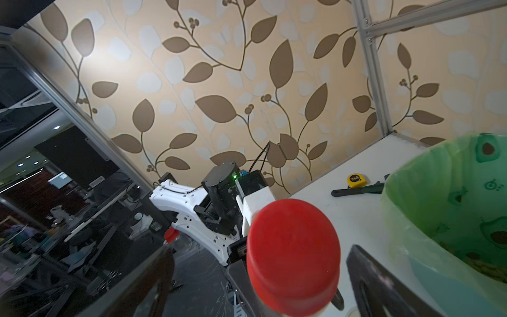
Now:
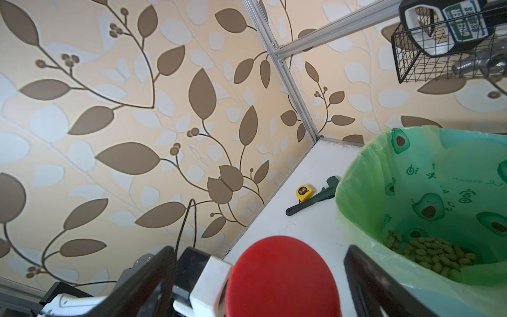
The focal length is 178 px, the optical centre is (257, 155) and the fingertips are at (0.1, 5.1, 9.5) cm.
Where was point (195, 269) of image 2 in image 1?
[254, 186]
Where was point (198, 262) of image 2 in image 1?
[258, 183]
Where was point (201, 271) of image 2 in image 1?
[257, 189]
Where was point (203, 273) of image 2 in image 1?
[257, 192]
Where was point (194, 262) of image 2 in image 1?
[256, 181]
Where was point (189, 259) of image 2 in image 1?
[255, 177]
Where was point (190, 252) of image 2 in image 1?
[257, 174]
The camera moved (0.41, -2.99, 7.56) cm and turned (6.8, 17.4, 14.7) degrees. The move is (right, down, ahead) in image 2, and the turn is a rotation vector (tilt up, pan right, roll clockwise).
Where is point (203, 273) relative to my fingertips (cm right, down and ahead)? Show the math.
Match in image 1: (257, 192)
Lens distortion: small, but non-square pixels can throw off triangulation
Depth ~ 14.6 cm
Right of the camera ~ -4.5 cm
Down from the camera ~ 9.1 cm
From the fingertips = (right, down, depth) - fingertips = (-4.5, 9.1, 14.6) - (0.1, 5.1, 9.5) = (-4.6, 4.0, 5.1) cm
Between the fingers? no
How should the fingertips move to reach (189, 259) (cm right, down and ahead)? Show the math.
Match in image 1: (255, 177)
Lens distortion: small, but non-square pixels can throw off triangulation
Depth ~ 15.5 cm
Right of the camera ~ -6.0 cm
Down from the camera ~ 8.5 cm
From the fingertips = (right, down, depth) - fingertips = (-6.0, 8.5, 15.5) - (0.1, 5.1, 9.5) = (-6.1, 3.4, 6.0) cm
Between the fingers? no
